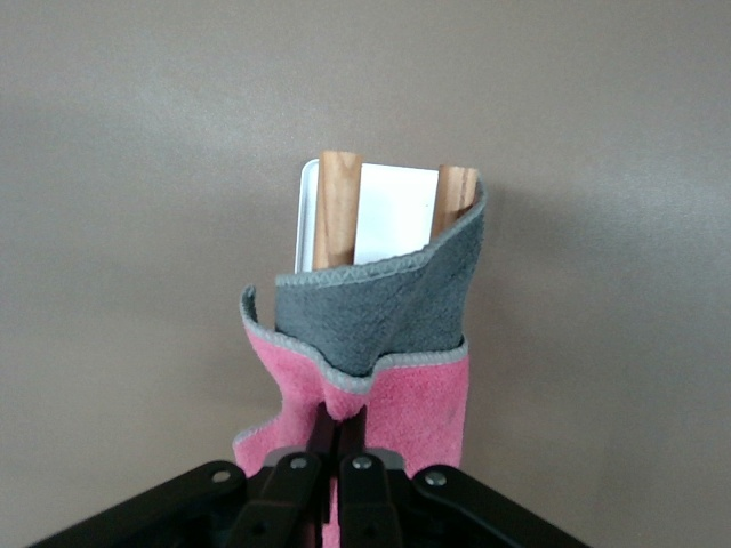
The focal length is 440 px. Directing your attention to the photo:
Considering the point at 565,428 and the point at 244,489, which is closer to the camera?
the point at 244,489

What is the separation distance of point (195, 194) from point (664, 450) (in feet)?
1.170

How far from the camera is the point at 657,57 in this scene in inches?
9.84

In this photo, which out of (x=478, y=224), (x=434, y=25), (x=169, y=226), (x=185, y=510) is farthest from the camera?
(x=169, y=226)

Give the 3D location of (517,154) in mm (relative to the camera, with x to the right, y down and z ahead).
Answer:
(89, -75, 265)

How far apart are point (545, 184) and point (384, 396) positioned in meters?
0.175

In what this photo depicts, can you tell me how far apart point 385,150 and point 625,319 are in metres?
0.187

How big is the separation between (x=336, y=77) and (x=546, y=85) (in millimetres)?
123

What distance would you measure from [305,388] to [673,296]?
0.248 meters

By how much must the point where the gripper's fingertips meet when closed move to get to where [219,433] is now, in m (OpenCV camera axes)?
(-0.096, 0.048, 0.150)

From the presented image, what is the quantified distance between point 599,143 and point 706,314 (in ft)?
0.432

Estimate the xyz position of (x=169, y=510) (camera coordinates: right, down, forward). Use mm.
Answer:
(-44, 52, 98)

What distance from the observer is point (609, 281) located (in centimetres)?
27.9

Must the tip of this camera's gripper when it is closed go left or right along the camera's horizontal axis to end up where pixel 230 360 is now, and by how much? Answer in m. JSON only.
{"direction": "left", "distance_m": 0.085}

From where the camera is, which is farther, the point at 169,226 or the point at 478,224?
the point at 169,226

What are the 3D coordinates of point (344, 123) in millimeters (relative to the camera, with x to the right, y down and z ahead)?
(-15, -93, 265)

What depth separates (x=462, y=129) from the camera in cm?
26.3

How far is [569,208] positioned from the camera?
0.886 feet

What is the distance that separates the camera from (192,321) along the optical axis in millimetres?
297

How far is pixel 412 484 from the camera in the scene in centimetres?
11.0

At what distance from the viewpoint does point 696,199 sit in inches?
10.46

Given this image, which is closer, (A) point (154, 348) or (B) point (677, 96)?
(B) point (677, 96)

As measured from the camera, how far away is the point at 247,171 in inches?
10.79

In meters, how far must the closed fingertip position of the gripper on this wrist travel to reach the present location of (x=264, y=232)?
0.159

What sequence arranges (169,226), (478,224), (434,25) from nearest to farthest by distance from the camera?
1. (478,224)
2. (434,25)
3. (169,226)

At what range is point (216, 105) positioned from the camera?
0.266m

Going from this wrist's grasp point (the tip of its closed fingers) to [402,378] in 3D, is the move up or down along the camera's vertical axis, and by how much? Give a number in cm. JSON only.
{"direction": "up", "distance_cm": 2.4}
